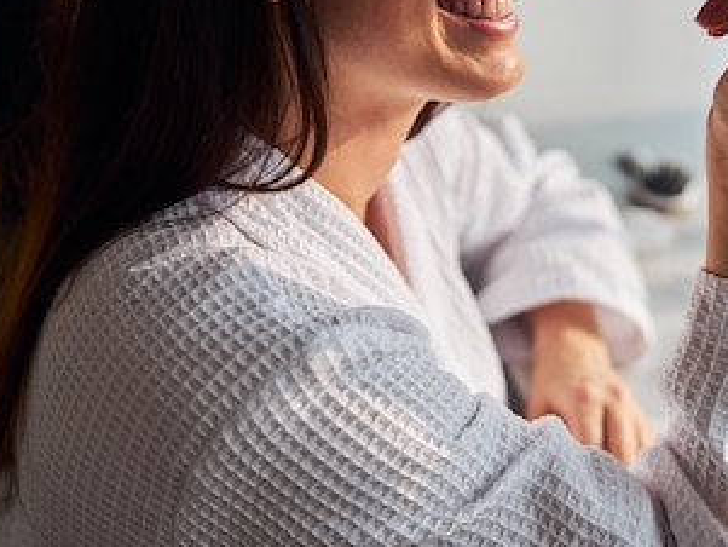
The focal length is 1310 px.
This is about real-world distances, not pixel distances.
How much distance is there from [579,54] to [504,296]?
63 centimetres

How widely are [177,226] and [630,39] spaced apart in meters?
1.05

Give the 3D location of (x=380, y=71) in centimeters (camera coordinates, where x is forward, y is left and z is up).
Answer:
(75, -1, 12)

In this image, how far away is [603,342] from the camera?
99 cm

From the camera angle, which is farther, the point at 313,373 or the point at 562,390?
the point at 562,390

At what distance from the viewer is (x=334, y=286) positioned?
73cm

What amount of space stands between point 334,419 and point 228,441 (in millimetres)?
50

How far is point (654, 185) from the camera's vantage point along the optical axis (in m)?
1.20

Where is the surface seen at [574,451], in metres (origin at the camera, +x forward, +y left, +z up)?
(0.69, -0.11, -0.09)

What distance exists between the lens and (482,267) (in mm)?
1124

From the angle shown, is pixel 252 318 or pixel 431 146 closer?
pixel 252 318

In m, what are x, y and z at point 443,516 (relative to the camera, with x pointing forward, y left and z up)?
(0.64, -0.04, -0.12)

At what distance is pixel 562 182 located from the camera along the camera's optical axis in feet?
3.70

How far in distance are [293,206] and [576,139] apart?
0.68m

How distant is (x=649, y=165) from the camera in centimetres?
124

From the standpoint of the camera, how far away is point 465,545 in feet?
2.10

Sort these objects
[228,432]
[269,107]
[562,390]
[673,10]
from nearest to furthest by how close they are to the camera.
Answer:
[228,432], [269,107], [562,390], [673,10]

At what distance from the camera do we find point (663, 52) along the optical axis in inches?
61.5

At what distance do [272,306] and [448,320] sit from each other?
0.95 ft

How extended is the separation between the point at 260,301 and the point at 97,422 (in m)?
0.10

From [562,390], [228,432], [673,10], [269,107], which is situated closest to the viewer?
[228,432]

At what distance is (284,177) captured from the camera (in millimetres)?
745

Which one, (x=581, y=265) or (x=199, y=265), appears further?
(x=581, y=265)
